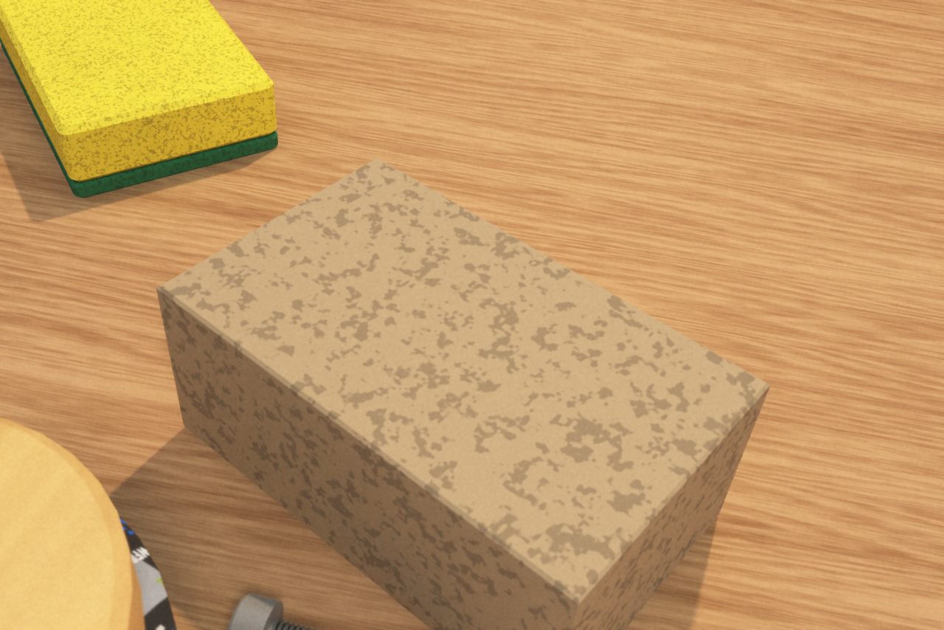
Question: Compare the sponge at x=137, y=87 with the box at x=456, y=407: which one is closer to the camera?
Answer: The box

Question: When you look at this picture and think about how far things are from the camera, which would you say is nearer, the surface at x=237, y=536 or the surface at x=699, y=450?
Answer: The surface at x=699, y=450

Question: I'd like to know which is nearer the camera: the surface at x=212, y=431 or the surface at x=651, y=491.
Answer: The surface at x=651, y=491

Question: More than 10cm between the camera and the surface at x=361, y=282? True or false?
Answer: True

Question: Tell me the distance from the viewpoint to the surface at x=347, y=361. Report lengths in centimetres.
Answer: 22.8cm

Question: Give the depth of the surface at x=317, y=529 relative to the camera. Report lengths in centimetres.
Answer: 25.3cm

